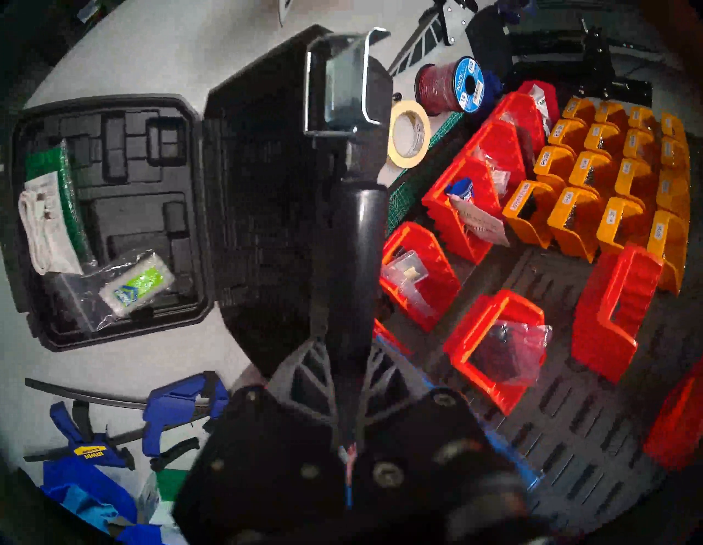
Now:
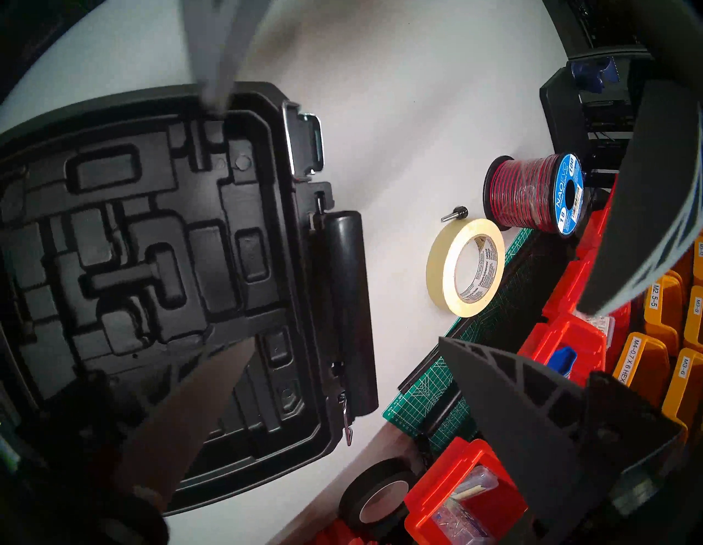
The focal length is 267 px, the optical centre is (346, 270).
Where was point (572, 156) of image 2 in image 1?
[472, 60]
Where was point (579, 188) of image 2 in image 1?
[480, 82]
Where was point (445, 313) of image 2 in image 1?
[391, 168]
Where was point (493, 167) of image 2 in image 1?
[421, 71]
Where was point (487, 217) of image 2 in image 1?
[416, 102]
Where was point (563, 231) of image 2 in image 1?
[465, 108]
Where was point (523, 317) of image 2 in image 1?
hidden
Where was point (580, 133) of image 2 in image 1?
[504, 55]
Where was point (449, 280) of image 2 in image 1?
[390, 138]
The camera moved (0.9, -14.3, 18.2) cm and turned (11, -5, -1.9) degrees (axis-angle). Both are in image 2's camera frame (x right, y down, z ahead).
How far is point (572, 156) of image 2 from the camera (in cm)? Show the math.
In image 1: (472, 60)
Lens distortion: too large to triangulate
Depth ≈ 25.7 cm
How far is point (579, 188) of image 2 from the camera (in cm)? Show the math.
In image 1: (480, 82)
Lens distortion: too large to triangulate
Depth ≈ 27.8 cm
